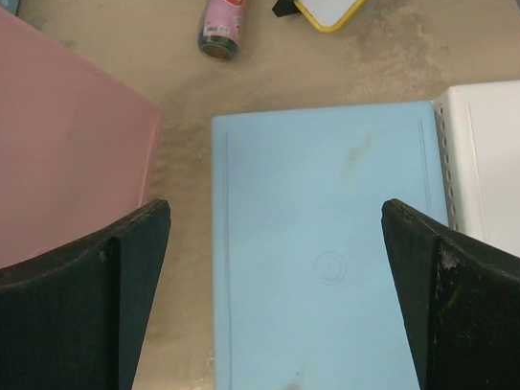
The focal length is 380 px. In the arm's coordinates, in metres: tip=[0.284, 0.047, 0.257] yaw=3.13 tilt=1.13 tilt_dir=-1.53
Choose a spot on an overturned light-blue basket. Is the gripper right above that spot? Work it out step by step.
Overturned light-blue basket: pixel (320, 249)
Where the gripper would land: (299, 232)
Error right in the image ≈ 0.016 m
Error up in the image ≈ -0.013 m
Image right, in the arm's axes = (cos(yaw), sin(yaw)) = (cos(3.13), sin(3.13)) = (-1.000, 0.012)
Image up, in the arm's axes = (-sin(yaw), cos(yaw)) = (-0.012, -1.000)
Move = error right · image right + error up · image up = 0.016 · (-1.000, 0.012) + (-0.013) · (-0.012, -1.000) = (-0.016, 0.013) m
Target = tip + move = (0.284, 0.047) + (-0.016, 0.013) = (0.268, 0.060) m
Length of the move = √((-0.016)² + 0.013²) = 0.021 m
Lined up (within 0.02 m)? 0.021 ≥ 0.02, so no
